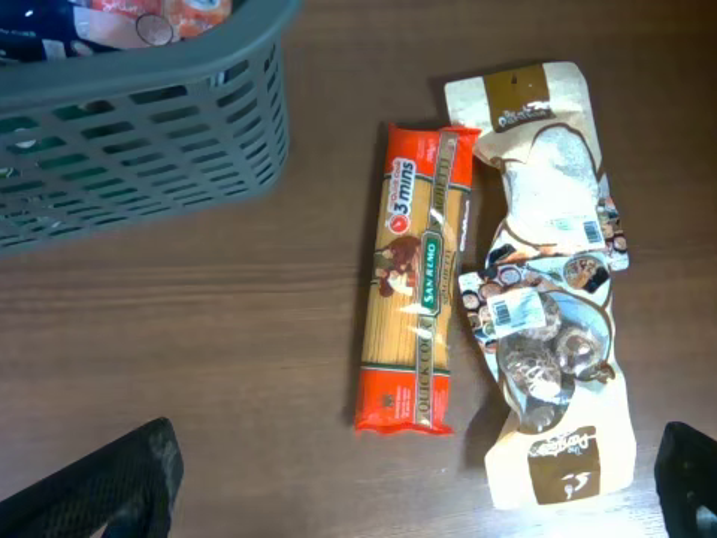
[request] Would the white label near x=516, y=307 remain out ahead of the end effector after it moves 0.2 m forward? Reply YES or NO.
[reply] YES.
[request] Along the gripper's forward direction, how far do the fingertips have left to the orange San Remo spaghetti packet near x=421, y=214?
[reply] About 0.367 m.
